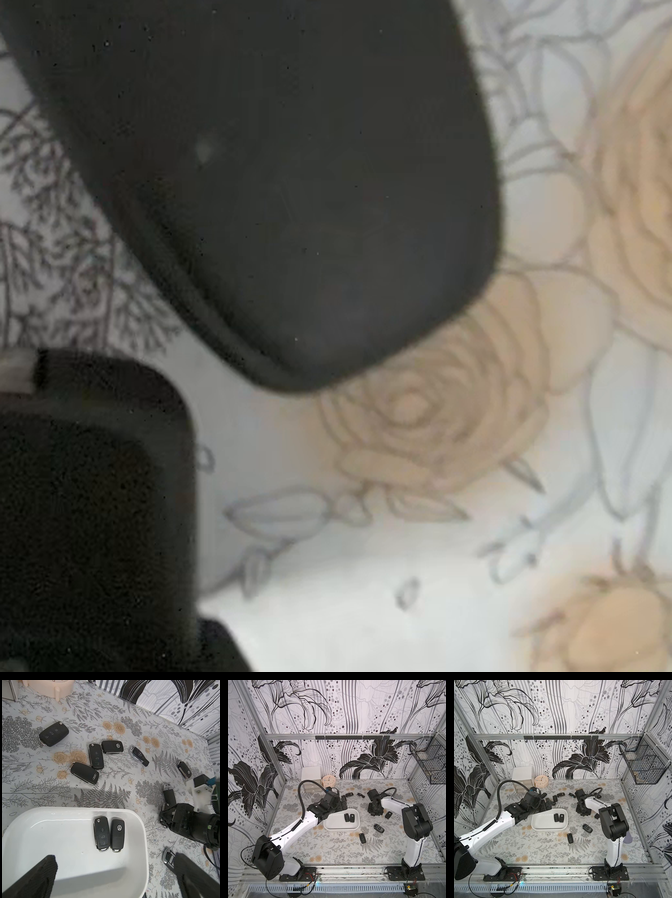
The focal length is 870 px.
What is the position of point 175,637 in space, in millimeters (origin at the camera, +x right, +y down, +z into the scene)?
(-15, 25, 85)

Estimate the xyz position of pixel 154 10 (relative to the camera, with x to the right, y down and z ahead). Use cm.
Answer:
(-1.5, -2.7, 7.6)

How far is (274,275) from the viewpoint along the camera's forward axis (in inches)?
3.48

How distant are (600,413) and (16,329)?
0.068 meters

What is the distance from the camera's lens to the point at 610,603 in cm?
12.9

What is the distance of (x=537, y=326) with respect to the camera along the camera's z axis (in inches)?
4.51

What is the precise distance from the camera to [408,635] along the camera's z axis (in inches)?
4.84

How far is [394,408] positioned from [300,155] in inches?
1.46

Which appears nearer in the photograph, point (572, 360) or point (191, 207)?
point (191, 207)

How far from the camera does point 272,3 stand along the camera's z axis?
7.9cm

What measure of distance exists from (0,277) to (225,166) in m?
0.030

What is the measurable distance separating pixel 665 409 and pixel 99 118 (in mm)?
75

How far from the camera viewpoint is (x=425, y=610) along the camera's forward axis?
122 millimetres

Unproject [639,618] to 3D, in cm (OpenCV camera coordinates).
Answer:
(3.2, 3.0, 13.1)

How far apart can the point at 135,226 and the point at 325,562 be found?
0.164ft

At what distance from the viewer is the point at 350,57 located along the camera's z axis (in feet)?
0.273

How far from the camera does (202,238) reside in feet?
0.278

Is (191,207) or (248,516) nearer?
(191,207)

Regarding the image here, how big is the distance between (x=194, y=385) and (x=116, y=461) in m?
0.028

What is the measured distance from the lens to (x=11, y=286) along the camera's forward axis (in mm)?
94
